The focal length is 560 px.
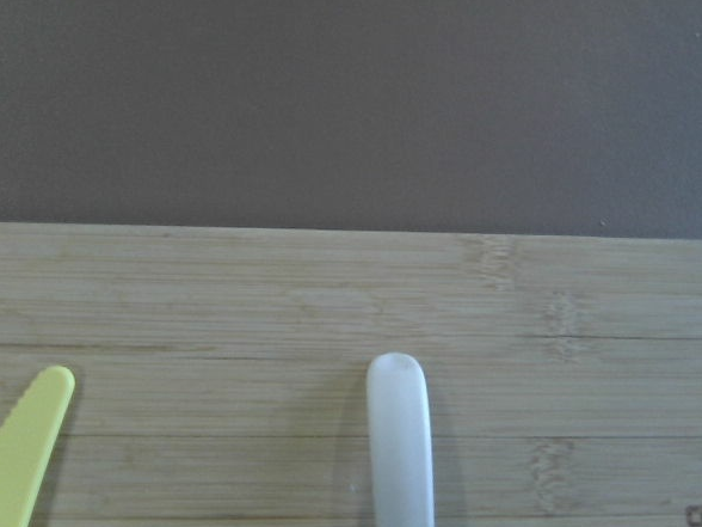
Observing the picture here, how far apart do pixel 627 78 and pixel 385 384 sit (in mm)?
158

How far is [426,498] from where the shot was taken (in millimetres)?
147

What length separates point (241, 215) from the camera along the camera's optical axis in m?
0.194

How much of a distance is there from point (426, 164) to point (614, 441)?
0.111 metres

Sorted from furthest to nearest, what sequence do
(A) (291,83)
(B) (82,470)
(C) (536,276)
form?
(A) (291,83), (C) (536,276), (B) (82,470)

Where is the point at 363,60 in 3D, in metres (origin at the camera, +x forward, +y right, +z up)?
(0.212, 0.005, 0.077)

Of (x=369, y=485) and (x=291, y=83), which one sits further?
(x=291, y=83)

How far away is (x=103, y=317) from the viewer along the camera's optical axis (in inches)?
6.66

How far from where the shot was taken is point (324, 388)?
0.168 meters

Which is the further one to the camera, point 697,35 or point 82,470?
point 697,35

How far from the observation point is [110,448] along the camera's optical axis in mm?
160

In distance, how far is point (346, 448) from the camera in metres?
0.164

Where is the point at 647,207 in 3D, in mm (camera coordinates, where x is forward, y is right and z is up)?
(202, 109, 21)

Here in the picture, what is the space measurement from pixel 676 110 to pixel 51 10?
241 mm

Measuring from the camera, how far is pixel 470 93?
0.210m

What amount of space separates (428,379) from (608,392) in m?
0.057

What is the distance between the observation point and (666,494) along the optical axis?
16.6 centimetres

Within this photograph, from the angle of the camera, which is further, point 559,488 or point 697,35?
point 697,35

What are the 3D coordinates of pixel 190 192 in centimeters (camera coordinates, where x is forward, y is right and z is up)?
(19.5, -5.6, 2.5)

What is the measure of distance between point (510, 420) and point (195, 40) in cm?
17.5

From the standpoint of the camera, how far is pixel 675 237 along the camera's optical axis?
20.0cm

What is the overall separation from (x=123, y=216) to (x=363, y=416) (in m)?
0.105

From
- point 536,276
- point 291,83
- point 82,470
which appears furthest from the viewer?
point 291,83
